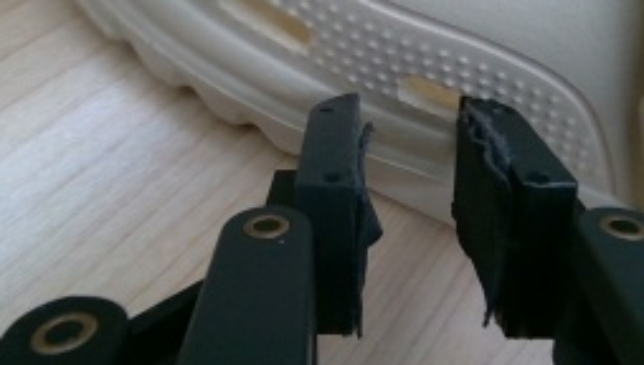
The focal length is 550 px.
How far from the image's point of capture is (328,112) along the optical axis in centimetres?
9.5

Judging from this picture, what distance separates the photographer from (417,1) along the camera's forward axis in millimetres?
91

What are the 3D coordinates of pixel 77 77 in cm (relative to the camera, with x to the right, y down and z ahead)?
(-5.4, -2.3, 12.2)

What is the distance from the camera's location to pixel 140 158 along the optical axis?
12.3 cm

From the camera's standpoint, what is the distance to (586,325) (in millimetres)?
71

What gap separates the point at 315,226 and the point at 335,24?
3.8cm

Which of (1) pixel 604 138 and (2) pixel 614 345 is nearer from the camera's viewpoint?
(2) pixel 614 345

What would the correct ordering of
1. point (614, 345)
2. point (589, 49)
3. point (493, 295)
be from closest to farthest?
point (614, 345) < point (493, 295) < point (589, 49)

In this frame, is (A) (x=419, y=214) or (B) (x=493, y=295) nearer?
(B) (x=493, y=295)

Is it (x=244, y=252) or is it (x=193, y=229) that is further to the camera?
(x=193, y=229)

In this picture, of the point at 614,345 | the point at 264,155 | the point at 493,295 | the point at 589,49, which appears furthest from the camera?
the point at 264,155

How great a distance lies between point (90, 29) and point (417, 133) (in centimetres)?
7.8

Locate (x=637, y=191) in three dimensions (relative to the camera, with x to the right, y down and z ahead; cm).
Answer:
(6.3, 0.2, 10.6)

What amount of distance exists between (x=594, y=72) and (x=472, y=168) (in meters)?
0.040

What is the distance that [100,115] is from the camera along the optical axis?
0.122 metres

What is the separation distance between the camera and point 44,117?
119 mm

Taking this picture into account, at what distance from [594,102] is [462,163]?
0.094 feet

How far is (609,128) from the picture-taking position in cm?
9.7

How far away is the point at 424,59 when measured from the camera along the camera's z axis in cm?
9.6

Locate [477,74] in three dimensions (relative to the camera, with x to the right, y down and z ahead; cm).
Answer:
(2.8, -1.9, 9.6)

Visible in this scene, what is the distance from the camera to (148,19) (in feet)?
0.387

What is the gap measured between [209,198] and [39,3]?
5.8 cm
